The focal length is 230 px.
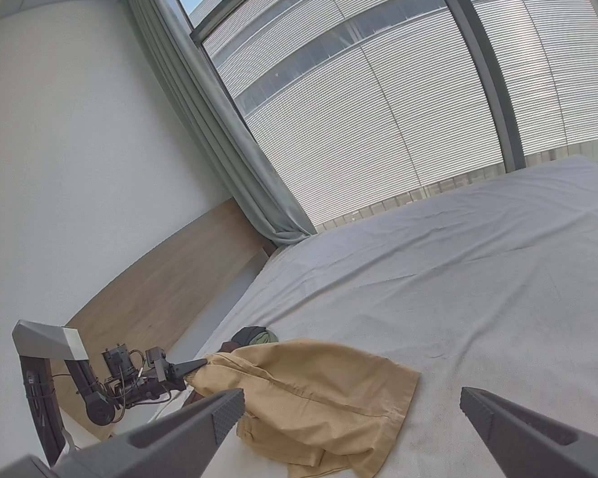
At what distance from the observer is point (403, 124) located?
1134mm

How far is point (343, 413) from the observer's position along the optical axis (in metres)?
0.351

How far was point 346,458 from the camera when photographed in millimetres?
293

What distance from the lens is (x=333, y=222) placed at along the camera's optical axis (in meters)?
1.563

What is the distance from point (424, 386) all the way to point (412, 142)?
4.010 feet

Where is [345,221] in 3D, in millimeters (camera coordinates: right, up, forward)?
(297, 118, 1522)

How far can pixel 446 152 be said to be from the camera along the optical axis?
110.0 centimetres

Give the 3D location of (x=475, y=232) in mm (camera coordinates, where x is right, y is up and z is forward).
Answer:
(573, 39, 631)

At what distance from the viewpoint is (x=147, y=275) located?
1026mm

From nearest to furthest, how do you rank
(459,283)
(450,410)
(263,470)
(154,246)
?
1. (450,410)
2. (263,470)
3. (459,283)
4. (154,246)

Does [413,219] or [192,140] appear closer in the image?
[413,219]

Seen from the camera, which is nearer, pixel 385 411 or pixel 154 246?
pixel 385 411

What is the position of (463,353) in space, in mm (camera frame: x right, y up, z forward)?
(306, -213, 334)

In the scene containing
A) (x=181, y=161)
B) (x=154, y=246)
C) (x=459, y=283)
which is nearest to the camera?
(x=459, y=283)

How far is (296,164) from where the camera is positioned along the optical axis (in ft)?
4.854

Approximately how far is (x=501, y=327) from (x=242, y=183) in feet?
4.917

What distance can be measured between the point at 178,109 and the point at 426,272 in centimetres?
177.1

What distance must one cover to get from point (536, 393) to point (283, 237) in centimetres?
148.9

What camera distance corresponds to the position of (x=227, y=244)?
1.442 meters

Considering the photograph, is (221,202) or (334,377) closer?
(334,377)

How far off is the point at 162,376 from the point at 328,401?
325 millimetres

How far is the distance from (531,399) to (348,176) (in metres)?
1.357

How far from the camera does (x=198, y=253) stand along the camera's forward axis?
1276 millimetres
